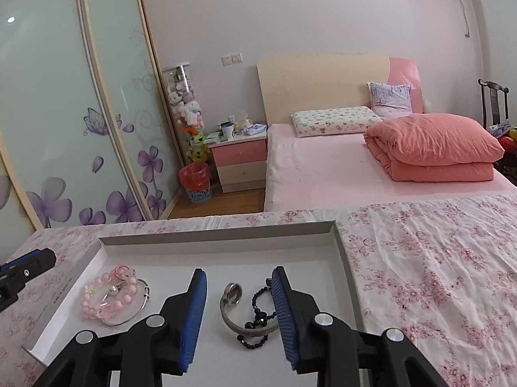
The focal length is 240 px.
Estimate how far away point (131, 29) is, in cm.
142.7
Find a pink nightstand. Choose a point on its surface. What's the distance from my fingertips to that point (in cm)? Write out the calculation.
Where the fingertips would meet: at (241, 280), depth: about 12.9 cm
Pink nightstand: at (240, 158), depth: about 190.7 cm
Ahead = object depth - fingertip depth = 190.7 - 12.9 = 177.8 cm
Right of the fingertips: about 1.0 cm
Down from the fingertips: about -48.1 cm
Distance = sqrt(ahead^2 + right^2 + down^2) = sqrt(177.8^2 + 1.0^2 + (-48.1)^2) = 184.2 cm
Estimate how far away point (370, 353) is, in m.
0.061
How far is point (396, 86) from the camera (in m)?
1.514
